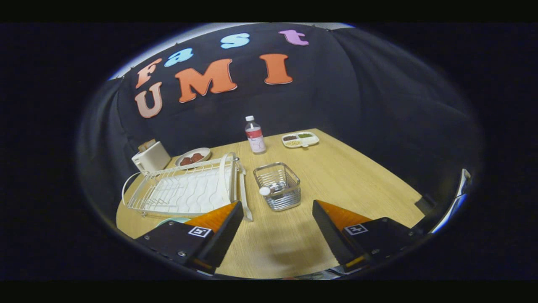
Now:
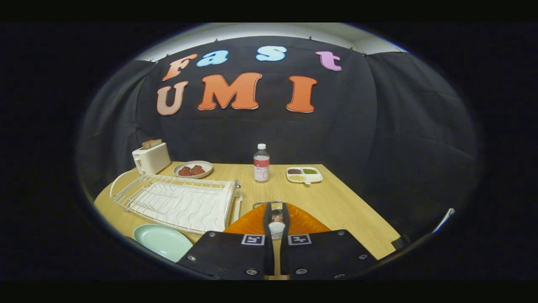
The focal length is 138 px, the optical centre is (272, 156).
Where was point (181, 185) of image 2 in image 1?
[185, 174]
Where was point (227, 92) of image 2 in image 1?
[202, 81]
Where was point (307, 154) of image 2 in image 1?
[297, 120]
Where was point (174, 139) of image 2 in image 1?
[167, 136]
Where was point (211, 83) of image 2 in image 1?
[184, 77]
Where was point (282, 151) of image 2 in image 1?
[273, 122]
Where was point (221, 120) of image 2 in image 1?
[205, 106]
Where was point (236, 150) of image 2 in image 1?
[229, 130]
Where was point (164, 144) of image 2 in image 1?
[158, 143]
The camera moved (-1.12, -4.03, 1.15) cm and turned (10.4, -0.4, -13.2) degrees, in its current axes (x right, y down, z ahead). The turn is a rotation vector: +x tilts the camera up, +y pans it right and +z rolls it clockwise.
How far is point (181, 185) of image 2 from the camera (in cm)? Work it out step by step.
In image 1: (185, 174)
Lens distortion: too large to triangulate
Depth ≈ 43.6 cm
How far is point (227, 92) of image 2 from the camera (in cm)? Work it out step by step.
In image 1: (202, 81)
Lens distortion: too large to triangulate
Depth ≈ 63.2 cm
